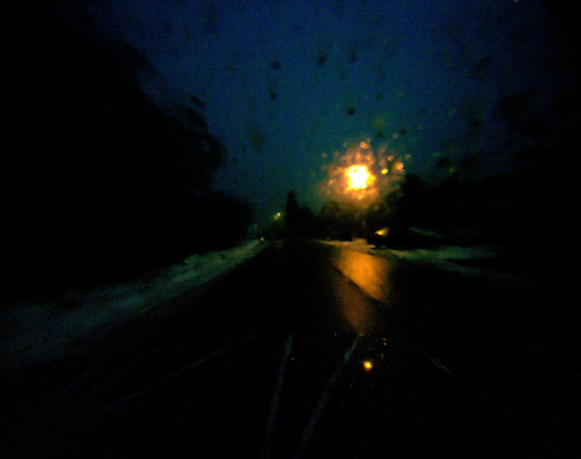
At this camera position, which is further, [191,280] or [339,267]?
[339,267]

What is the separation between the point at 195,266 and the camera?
8901 mm

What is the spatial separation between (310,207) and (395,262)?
50.5 metres

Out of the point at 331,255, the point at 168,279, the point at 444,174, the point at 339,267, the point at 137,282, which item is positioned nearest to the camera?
the point at 444,174

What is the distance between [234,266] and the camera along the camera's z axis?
368 inches

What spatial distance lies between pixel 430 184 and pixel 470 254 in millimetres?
14523

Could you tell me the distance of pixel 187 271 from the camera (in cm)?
814

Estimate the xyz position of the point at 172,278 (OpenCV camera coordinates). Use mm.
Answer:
(-4106, 1611, 7005)

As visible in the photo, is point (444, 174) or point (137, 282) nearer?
point (444, 174)

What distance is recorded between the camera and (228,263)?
405 inches

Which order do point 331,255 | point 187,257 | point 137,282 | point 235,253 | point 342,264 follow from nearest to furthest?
1. point 137,282
2. point 342,264
3. point 187,257
4. point 331,255
5. point 235,253

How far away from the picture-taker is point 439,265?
8.11 meters

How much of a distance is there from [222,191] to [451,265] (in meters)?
28.5

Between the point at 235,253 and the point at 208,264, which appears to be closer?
the point at 208,264

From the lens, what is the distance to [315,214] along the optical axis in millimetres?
62954

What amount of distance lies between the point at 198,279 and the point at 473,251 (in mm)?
15868

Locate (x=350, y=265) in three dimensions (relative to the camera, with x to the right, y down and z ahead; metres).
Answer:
(2.61, 1.50, 9.00)

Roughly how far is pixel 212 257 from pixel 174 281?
579 cm

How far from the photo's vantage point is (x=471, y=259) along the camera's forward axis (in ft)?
32.0

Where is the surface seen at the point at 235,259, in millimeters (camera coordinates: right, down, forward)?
(-3283, 1635, 11913)

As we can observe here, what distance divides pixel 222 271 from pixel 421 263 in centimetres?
826

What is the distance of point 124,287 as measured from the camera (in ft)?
20.0

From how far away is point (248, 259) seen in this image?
37.2ft
